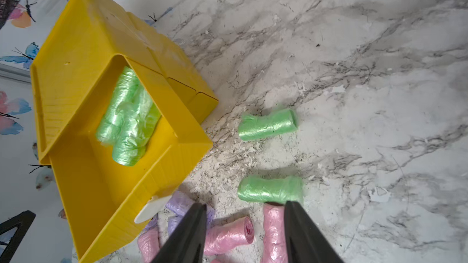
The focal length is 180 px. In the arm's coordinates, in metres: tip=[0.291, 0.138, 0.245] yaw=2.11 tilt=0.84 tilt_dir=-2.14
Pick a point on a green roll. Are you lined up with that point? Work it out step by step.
Green roll: pixel (270, 189)
Spot straight below the gripper: (305, 180)
Gap right in the image ≈ -0.049 m
Gap up in the image ≈ -0.014 m
Image right, in the arm's axes = (cos(yaw), sin(yaw)) = (cos(2.11), sin(2.11)) = (-0.513, 0.858)
Image up, in the arm's axes = (-sin(yaw), cos(yaw)) = (-0.858, -0.513)
Move = gap right × image right + gap up × image up = -0.049 × (-0.513, 0.858) + (-0.014) × (-0.858, -0.513) = (0.037, -0.035) m
Goal = tip + move = (0.291, 0.138) + (0.037, -0.035) = (0.328, 0.103) m
Distance to move = √(0.037² + (-0.035)²) = 0.051 m
Lined up (within 0.02 m)? 0.051 ≥ 0.02, so no
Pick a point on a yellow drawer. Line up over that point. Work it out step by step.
Yellow drawer: pixel (95, 190)
Spot straight below the gripper: (305, 180)
Gap right in the image ≈ -0.265 m
Gap up in the image ≈ -0.014 m
Image right, in the arm's axes = (cos(yaw), sin(yaw)) = (cos(2.11), sin(2.11)) = (-0.513, 0.858)
Image up, in the arm's axes = (-sin(yaw), cos(yaw)) = (-0.858, -0.513)
Move = gap right × image right + gap up × image up = -0.265 × (-0.513, 0.858) + (-0.014) × (-0.858, -0.513) = (0.148, -0.220) m
Goal = tip + move = (0.291, 0.138) + (0.148, -0.220) = (0.439, -0.082) m
Distance to move = √(0.148² + (-0.220)²) = 0.265 m
Lined up already (within 0.02 m)? 0.265 ≥ 0.02, so no
